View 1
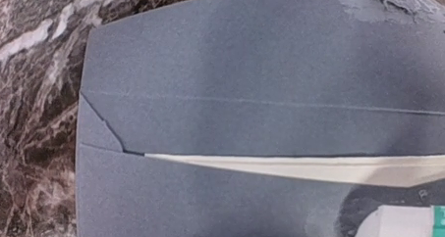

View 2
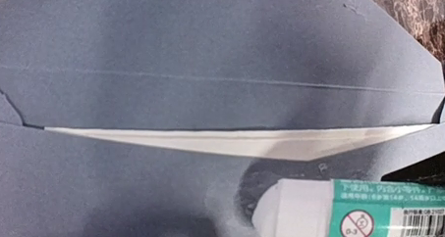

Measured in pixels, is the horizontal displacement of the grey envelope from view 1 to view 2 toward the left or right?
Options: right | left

left

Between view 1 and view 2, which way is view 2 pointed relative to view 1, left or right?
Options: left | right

right

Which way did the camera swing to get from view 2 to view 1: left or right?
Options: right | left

left

